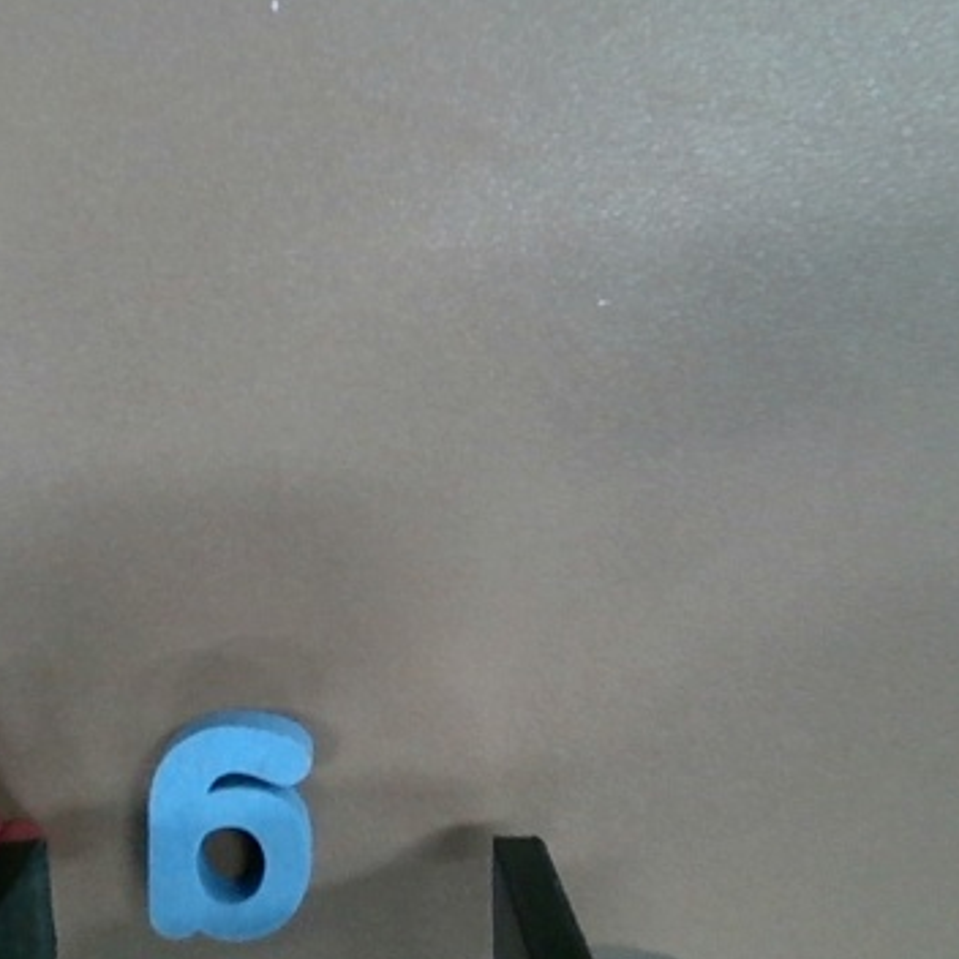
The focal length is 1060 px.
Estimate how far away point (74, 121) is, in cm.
14.7
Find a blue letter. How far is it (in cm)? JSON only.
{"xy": [230, 772], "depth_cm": 15.1}
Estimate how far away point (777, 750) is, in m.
0.159
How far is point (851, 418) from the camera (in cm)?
15.3
